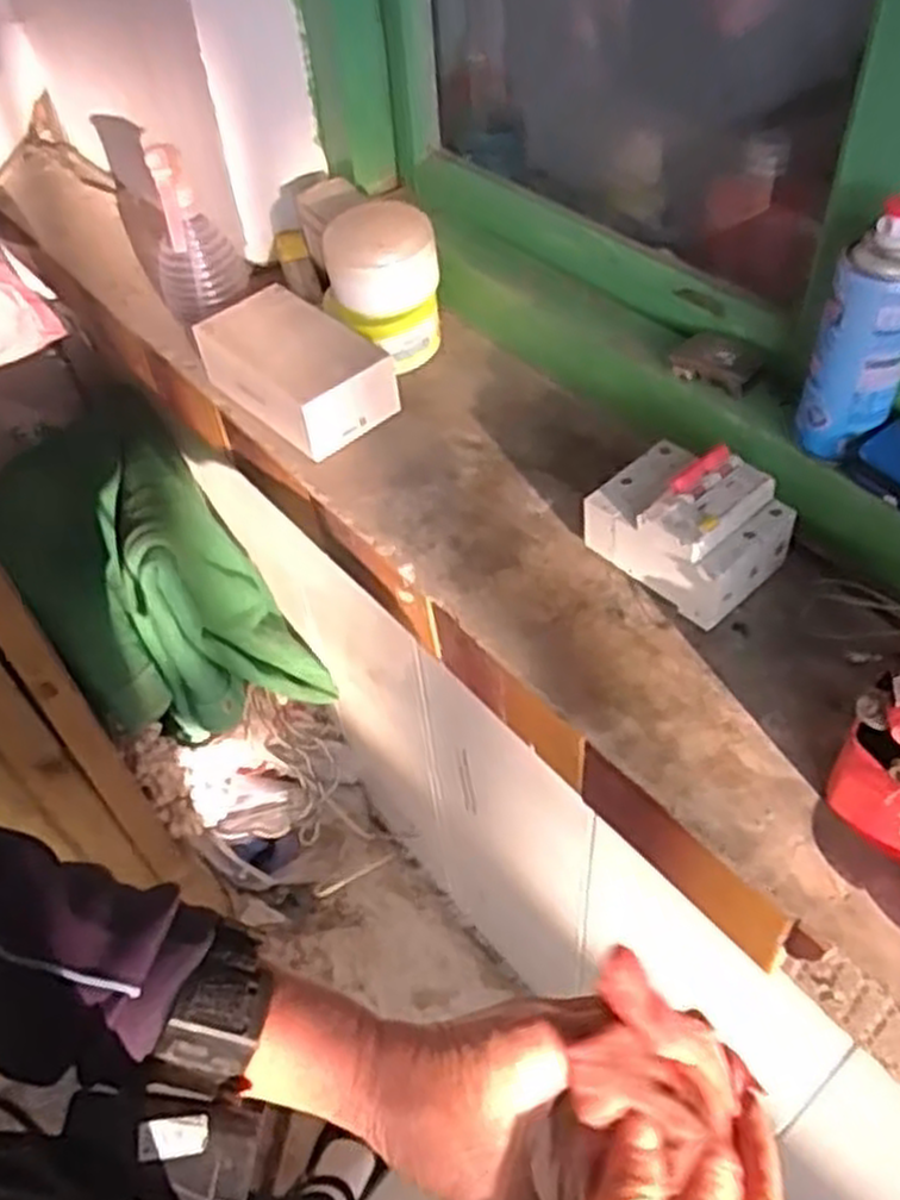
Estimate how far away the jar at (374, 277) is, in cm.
80.2
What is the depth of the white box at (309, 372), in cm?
78.4
